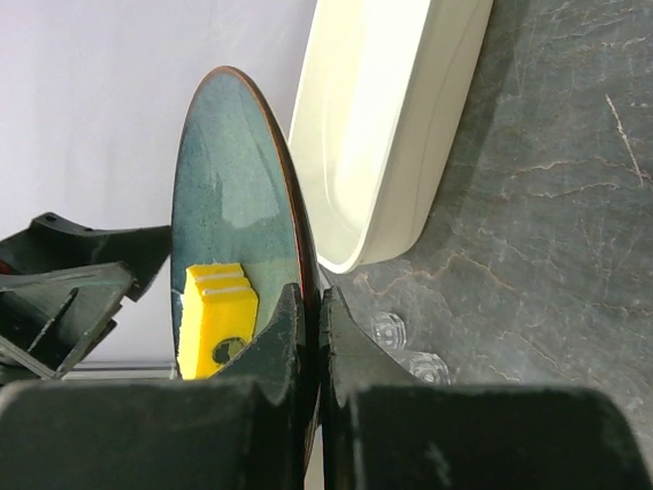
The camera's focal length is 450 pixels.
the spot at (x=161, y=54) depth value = 22.5 in
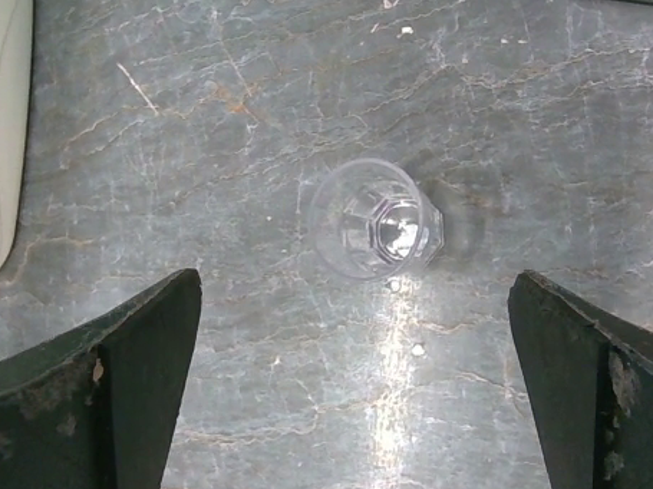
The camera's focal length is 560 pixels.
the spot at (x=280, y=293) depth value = 15.1 in
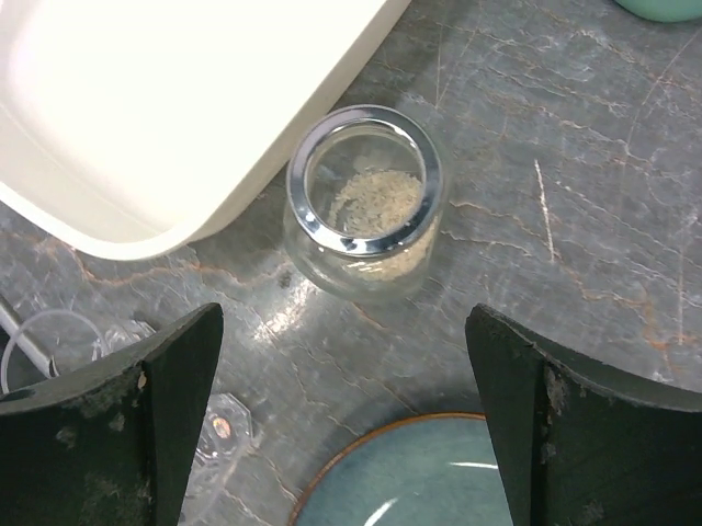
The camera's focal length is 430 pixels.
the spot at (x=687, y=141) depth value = 10.7 in
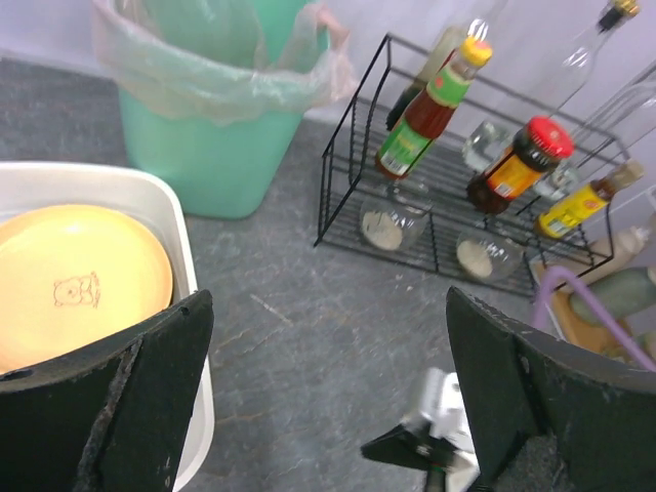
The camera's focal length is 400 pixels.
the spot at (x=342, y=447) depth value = 18.8 in
